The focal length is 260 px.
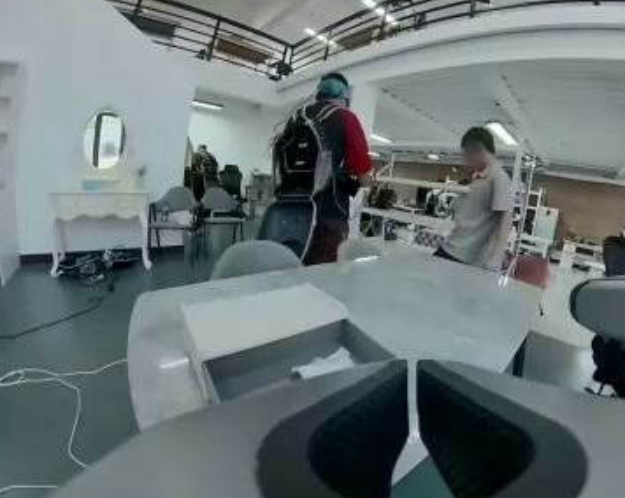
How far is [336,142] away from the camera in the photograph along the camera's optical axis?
1.374m

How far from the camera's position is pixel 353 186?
1494mm

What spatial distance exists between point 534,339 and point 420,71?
2.960 m

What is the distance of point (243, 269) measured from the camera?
0.882m

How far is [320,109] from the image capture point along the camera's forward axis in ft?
4.641

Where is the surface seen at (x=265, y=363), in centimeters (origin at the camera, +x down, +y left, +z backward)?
(16.7, 7.4, -39.3)

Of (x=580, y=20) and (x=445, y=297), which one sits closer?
(x=445, y=297)

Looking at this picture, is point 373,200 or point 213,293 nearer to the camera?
point 213,293

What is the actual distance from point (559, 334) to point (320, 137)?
2.729 meters

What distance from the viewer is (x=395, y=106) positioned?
4.129 m

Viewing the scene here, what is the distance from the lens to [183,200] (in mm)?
2968

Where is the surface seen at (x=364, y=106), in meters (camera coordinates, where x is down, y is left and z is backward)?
(-1.828, -0.565, -3.090)

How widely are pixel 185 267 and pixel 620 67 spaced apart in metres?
4.409

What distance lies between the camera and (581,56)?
997 millimetres

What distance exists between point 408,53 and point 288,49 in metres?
3.389

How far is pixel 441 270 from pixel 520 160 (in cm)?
157.8

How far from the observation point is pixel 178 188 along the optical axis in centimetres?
300.8

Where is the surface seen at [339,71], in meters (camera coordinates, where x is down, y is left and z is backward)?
(-2.501, -0.234, -3.339)

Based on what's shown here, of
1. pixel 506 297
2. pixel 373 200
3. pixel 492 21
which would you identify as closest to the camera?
pixel 506 297

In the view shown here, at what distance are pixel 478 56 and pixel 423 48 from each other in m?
0.690

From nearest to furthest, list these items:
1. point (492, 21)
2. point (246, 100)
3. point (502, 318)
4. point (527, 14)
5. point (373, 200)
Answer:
point (502, 318), point (527, 14), point (492, 21), point (373, 200), point (246, 100)

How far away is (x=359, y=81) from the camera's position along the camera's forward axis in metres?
3.058
